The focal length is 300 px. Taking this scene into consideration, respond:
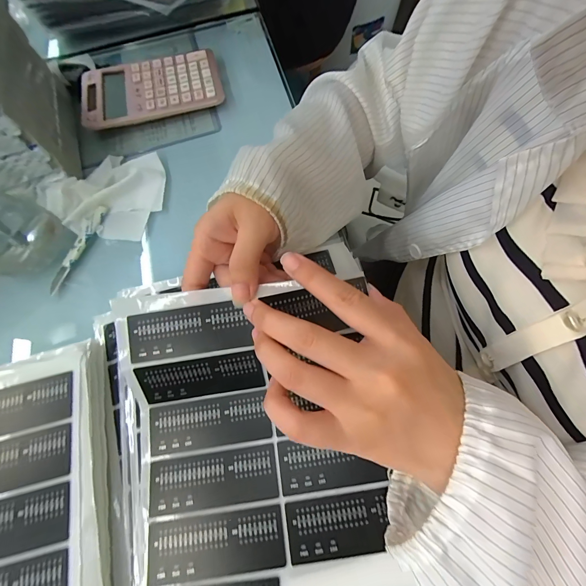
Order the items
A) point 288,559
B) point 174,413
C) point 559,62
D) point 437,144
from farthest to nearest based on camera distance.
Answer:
point 437,144 > point 174,413 > point 288,559 > point 559,62

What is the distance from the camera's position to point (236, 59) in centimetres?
44.7

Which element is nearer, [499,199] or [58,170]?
[499,199]

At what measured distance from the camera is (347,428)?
14.9 centimetres

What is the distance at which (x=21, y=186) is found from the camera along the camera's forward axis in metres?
0.313

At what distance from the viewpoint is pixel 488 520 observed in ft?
0.457

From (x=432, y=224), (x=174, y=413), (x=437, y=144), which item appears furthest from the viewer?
(x=437, y=144)

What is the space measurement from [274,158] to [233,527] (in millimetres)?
263

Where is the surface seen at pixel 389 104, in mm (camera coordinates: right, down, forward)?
(98, -192, 303)

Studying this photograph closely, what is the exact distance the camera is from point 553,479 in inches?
5.81

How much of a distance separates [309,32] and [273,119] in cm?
45.0

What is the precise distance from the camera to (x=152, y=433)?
0.231 m

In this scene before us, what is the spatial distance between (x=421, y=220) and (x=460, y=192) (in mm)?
56

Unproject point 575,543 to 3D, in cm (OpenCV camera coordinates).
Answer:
(13.5, 12.0, 14.3)

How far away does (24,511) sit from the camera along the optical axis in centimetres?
55.8

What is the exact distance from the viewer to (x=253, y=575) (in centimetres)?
19.7

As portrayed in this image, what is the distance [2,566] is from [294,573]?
0.678 meters

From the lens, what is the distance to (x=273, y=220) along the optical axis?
0.694 ft

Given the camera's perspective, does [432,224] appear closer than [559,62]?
No

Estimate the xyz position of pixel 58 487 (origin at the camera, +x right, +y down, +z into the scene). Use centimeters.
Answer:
(-45.1, 37.5, 57.2)

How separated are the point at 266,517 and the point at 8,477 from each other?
688 mm

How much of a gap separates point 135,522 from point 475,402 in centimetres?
24.4

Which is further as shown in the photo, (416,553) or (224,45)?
(224,45)
